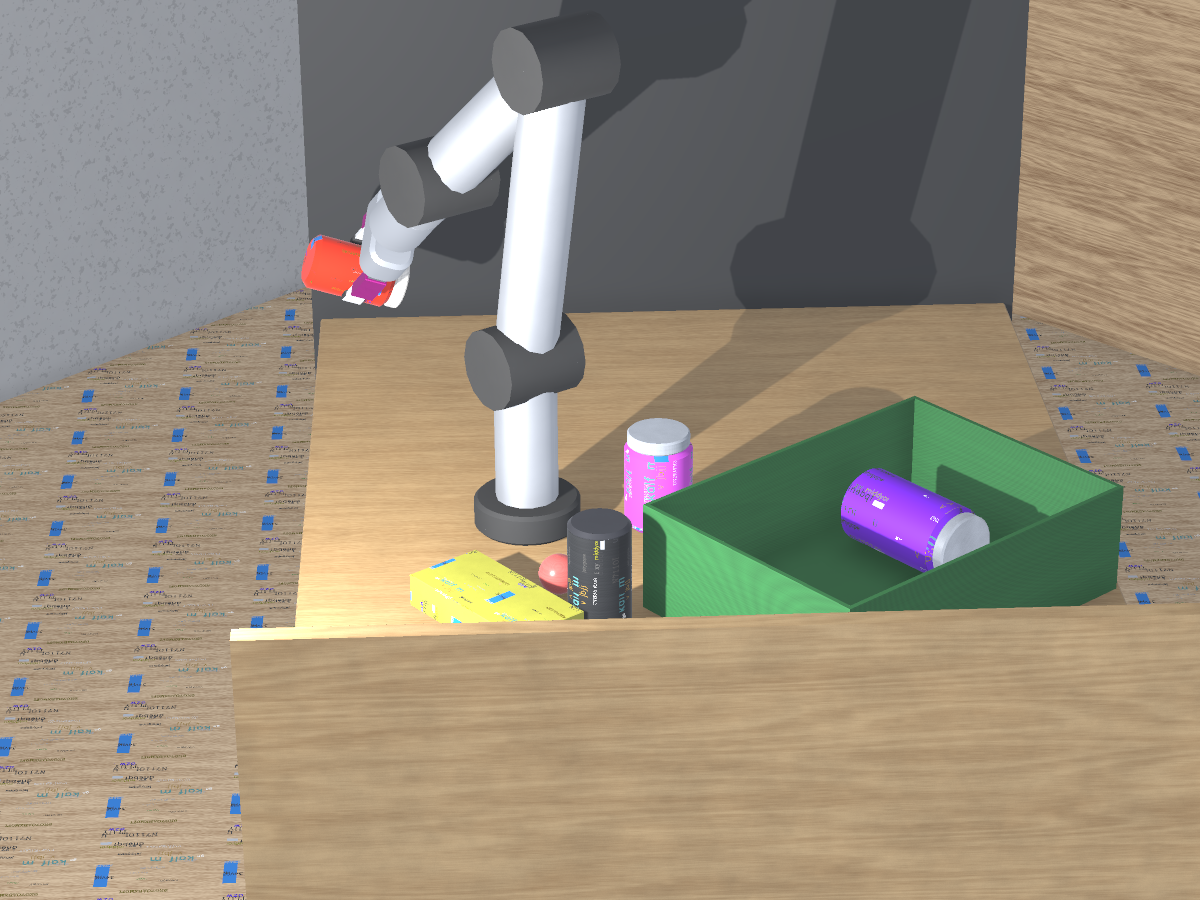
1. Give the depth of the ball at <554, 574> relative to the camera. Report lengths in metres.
The camera is 3.31 m from the ball at <554, 574>.
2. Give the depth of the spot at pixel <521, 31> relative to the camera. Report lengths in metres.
The camera is 3.15 m from the spot at pixel <521, 31>.
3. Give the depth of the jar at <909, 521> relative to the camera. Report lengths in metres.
The camera is 3.34 m from the jar at <909, 521>.
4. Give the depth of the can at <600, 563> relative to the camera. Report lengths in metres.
The camera is 3.21 m from the can at <600, 563>.
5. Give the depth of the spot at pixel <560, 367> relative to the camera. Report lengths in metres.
The camera is 3.38 m from the spot at pixel <560, 367>.
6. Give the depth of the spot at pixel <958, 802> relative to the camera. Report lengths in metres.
The camera is 2.66 m from the spot at pixel <958, 802>.
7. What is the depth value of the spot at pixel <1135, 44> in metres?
About 5.92 m from the camera.
